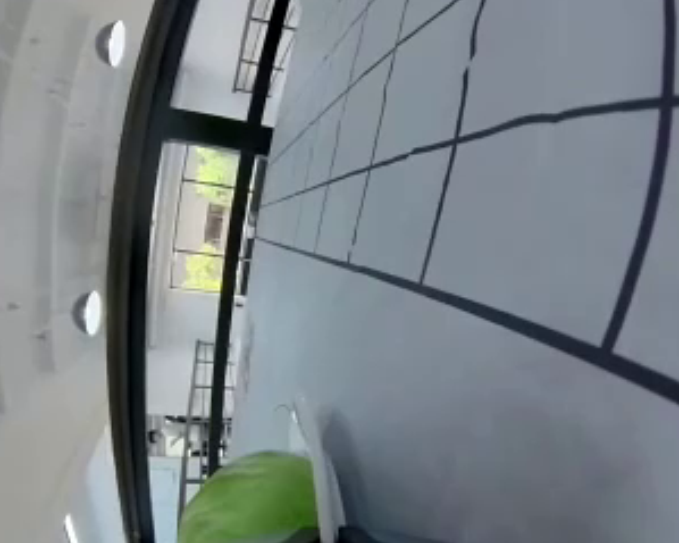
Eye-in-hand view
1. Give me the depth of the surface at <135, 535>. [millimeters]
632 mm.
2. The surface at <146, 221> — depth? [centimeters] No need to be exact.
62 cm.
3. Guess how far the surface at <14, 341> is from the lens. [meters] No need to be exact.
3.41 m.
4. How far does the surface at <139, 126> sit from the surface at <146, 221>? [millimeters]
178 mm.
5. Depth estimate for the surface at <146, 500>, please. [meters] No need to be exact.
0.66 m.
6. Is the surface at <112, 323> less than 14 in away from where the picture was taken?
No.
